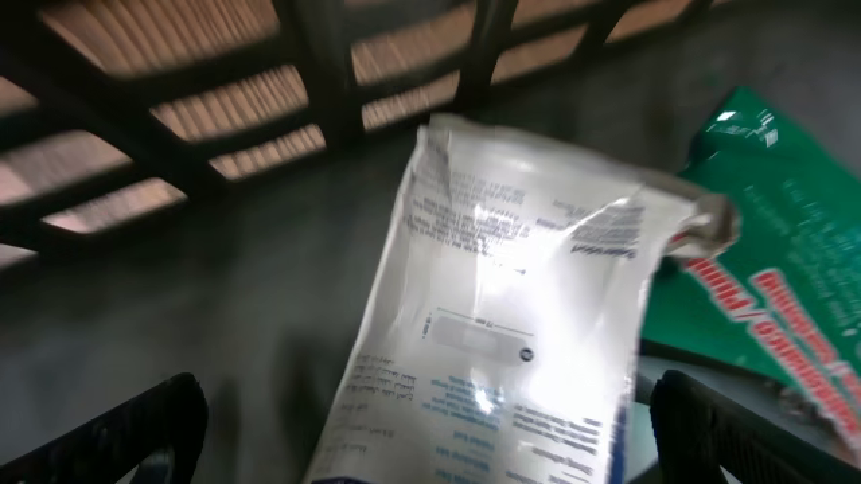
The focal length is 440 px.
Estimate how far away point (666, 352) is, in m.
0.122
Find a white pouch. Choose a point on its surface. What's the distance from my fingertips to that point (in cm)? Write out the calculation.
Where the fingertips would meet: at (427, 397), depth: about 9.5 cm
White pouch: at (536, 227), depth: about 11.0 cm
Forward = object depth - fingertip depth = 11.0 - 9.5 = 1.5 cm
Right of the fingertips: about 2.7 cm
Down from the fingertips: about -3.8 cm
Distance = sqrt(forward^2 + right^2 + down^2) = sqrt(1.5^2 + 2.7^2 + (-3.8)^2) = 4.9 cm
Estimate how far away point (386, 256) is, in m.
0.105
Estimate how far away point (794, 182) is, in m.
0.126
